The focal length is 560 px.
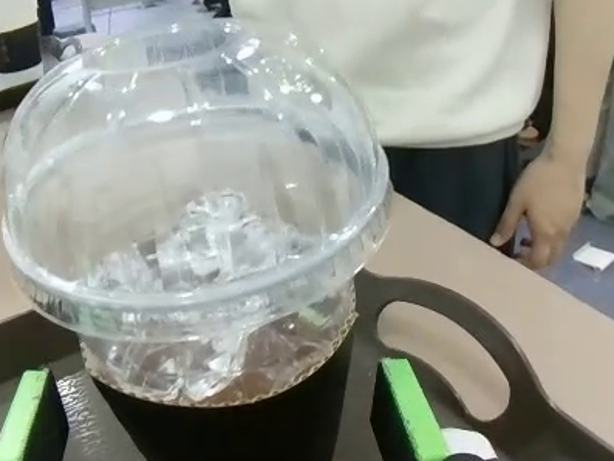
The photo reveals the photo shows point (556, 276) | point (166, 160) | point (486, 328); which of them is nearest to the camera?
point (166, 160)

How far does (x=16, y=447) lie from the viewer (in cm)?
8.9

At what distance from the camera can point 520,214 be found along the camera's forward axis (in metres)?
0.54

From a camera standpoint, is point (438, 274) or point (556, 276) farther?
point (556, 276)

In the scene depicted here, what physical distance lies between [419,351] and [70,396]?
7.13 inches

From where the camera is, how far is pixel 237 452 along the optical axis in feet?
0.41

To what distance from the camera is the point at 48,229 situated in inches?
3.17

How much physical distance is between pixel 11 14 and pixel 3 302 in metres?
0.47

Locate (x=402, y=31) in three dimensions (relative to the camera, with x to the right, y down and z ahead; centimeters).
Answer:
(8.5, -17.2, 46.3)

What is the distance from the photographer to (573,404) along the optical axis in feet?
0.81

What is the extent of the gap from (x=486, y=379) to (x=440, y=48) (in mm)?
315

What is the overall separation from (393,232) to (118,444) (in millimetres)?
224

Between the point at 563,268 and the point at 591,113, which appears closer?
the point at 591,113

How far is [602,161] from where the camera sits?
1819 mm

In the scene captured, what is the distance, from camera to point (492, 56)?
469 mm

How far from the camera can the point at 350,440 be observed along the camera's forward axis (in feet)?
0.78

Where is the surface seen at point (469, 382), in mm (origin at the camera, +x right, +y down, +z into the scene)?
(80, 75, 261)

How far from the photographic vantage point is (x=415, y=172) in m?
0.55

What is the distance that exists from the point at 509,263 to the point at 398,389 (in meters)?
0.25

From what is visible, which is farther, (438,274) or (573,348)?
(438,274)

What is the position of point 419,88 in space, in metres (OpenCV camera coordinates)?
(0.105, -0.130, 0.499)

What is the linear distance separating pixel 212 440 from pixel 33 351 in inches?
7.83

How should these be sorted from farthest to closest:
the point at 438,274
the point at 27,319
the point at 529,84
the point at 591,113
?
the point at 529,84
the point at 591,113
the point at 438,274
the point at 27,319
